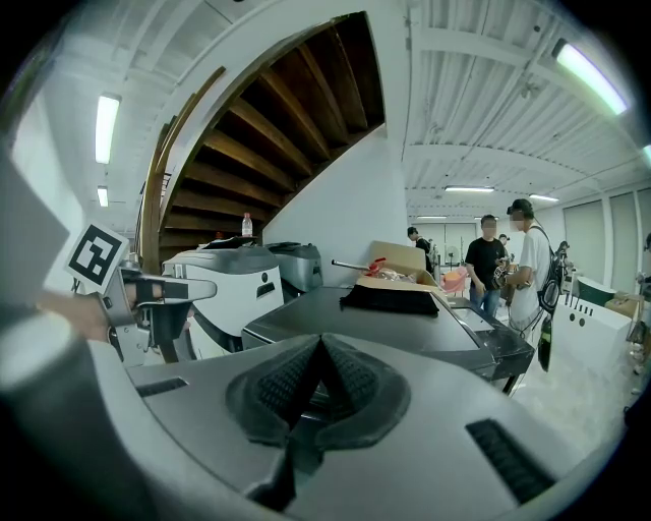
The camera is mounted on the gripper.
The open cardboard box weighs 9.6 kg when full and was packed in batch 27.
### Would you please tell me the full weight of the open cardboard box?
9.6 kg

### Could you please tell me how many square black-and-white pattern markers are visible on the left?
One

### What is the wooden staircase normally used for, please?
Walking between floors

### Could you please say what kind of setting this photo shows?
An indoor workshop or warehouse

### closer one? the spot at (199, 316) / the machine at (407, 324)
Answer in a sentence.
I'd say the machine at (407, 324).

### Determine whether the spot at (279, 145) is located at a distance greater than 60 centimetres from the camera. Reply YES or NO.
YES

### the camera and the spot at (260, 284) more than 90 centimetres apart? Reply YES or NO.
NO

